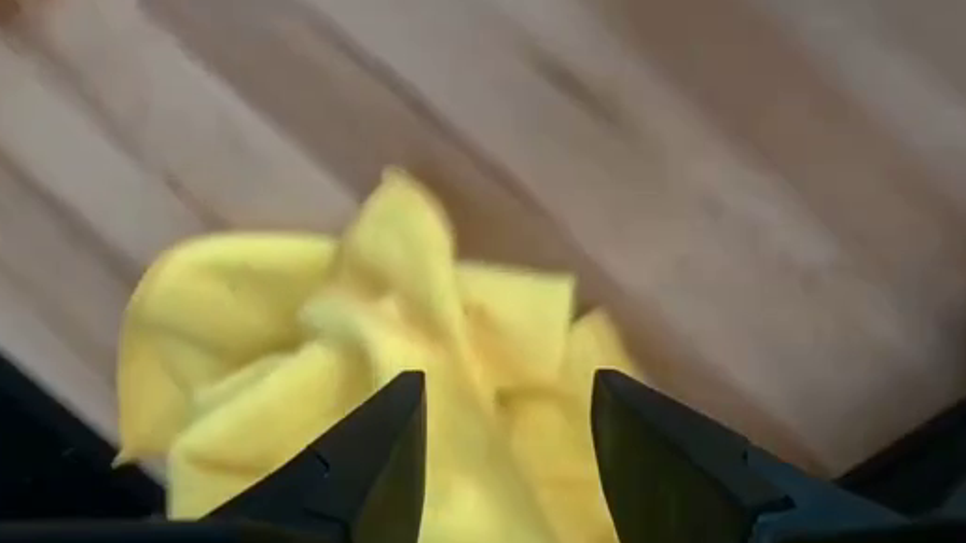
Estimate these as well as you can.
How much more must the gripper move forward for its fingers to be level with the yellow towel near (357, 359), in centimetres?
6.7 centimetres.
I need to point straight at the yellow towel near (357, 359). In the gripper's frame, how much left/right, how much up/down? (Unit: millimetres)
Shift 41 millimetres left and 26 millimetres down.
